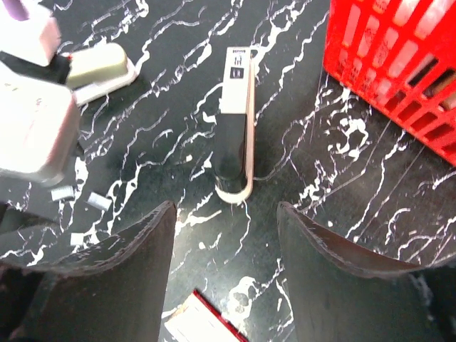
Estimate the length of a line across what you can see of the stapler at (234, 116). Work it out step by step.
Physical size ≈ 15.4 cm
Opposite edges: (232, 203), (236, 47)
Apparent size = √((236 - 232)² + (203 - 47)²) = 156 px
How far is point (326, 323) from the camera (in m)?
0.074
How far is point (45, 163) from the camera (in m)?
0.110
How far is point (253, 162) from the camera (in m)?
0.280
